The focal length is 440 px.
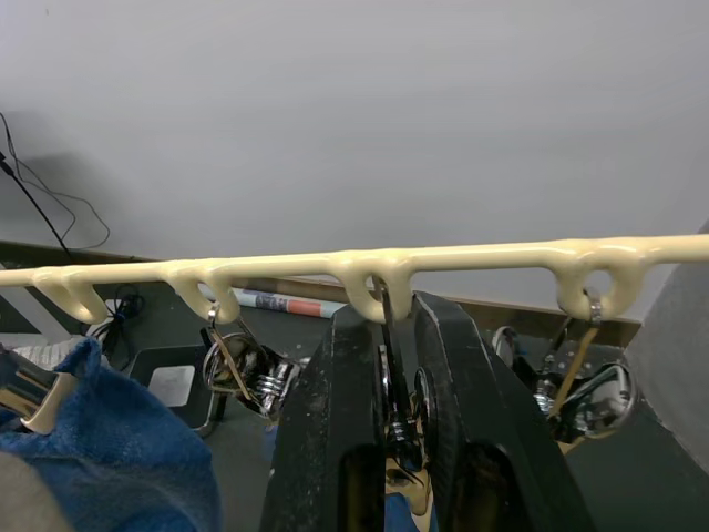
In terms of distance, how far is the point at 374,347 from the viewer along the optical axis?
0.079m

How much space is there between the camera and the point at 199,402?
0.880 meters

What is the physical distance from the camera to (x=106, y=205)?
109.3 cm

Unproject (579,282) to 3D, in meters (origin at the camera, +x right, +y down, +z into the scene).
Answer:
(0.046, 0.004, 0.087)

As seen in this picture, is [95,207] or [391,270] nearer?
[391,270]

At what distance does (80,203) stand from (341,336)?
1.261 m

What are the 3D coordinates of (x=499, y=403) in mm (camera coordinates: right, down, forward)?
(21, 20, 63)

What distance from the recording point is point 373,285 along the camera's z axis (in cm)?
9.7

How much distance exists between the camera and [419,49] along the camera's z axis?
0.648 meters

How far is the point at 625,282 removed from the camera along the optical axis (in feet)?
0.282

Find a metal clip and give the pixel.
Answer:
(390, 388)

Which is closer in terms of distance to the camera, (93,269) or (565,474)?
(565,474)

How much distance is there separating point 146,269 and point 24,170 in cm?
122.5

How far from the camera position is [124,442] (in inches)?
8.27

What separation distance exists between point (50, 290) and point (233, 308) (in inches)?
2.03

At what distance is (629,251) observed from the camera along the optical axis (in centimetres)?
8.4

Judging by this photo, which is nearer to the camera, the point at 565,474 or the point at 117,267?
the point at 565,474
